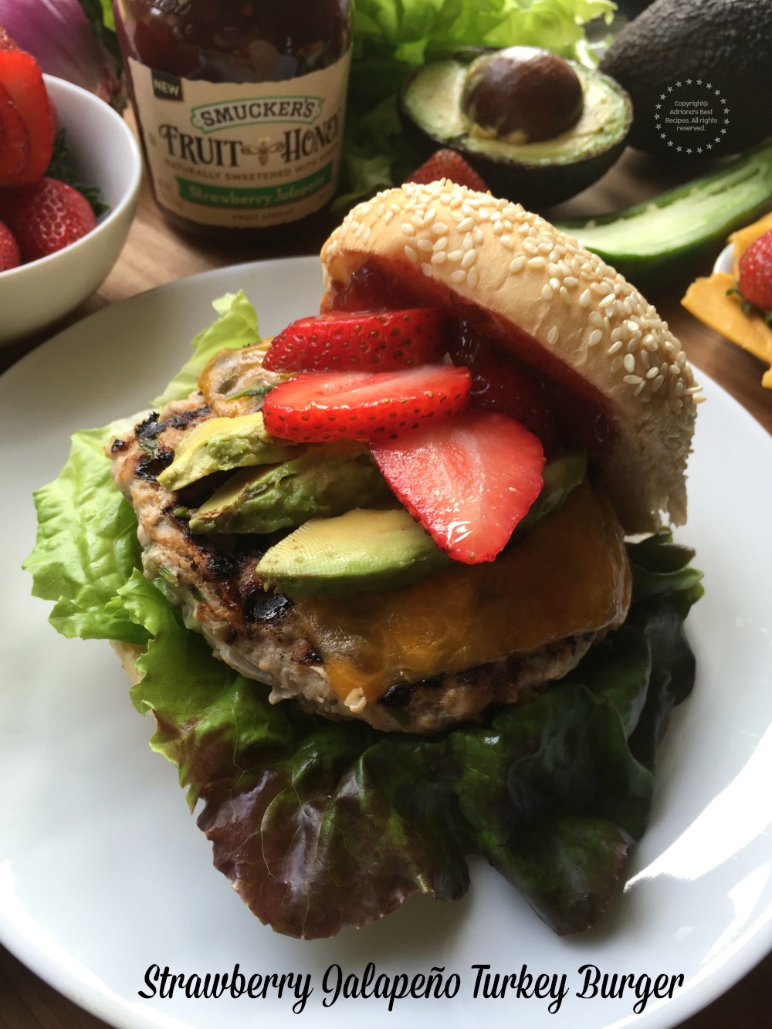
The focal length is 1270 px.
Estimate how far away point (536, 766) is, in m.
0.283
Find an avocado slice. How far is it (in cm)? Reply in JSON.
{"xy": [383, 543], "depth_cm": 26.8}
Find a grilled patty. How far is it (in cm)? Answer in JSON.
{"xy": [275, 615], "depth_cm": 27.7}
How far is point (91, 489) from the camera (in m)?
0.326
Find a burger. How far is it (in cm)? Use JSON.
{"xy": [416, 572], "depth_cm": 26.8}
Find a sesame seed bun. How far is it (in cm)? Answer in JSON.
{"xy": [540, 322], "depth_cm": 27.4}
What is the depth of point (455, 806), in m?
0.284
